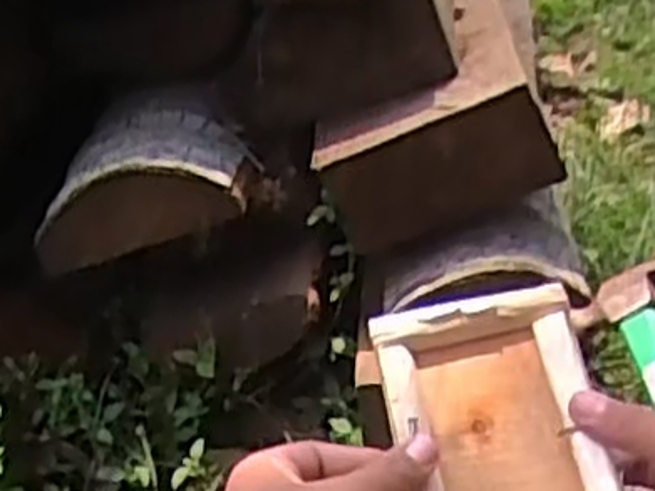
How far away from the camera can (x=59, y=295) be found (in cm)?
125.2

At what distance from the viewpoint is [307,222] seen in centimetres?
124.0

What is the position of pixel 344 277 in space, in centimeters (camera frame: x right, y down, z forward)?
(1.8, 3.5, 123.1)

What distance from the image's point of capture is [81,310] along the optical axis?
4.175 feet

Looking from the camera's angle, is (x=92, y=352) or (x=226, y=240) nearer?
(x=226, y=240)

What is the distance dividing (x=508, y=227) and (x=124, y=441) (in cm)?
47.6

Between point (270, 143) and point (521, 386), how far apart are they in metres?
0.71

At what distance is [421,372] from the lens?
1.872 feet

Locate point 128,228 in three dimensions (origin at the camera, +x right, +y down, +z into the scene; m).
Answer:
(-0.205, -0.017, 1.163)

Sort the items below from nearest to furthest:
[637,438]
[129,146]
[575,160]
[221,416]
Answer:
[637,438], [129,146], [221,416], [575,160]

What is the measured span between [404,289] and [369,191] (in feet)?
0.36

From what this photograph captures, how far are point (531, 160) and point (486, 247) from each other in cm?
11.7

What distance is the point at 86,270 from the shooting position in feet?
3.97

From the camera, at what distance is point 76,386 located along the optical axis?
3.985 feet

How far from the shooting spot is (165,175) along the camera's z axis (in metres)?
1.11

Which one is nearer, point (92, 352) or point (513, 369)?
point (513, 369)

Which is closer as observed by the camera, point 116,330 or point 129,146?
point 129,146

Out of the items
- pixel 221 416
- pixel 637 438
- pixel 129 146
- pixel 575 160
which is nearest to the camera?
pixel 637 438

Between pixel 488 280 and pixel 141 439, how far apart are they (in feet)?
1.32

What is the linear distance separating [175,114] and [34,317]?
0.30 meters

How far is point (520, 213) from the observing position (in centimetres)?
130.0

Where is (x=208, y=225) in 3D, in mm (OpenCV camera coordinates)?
(-122, -20, 1158)

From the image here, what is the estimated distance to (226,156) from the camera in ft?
3.87
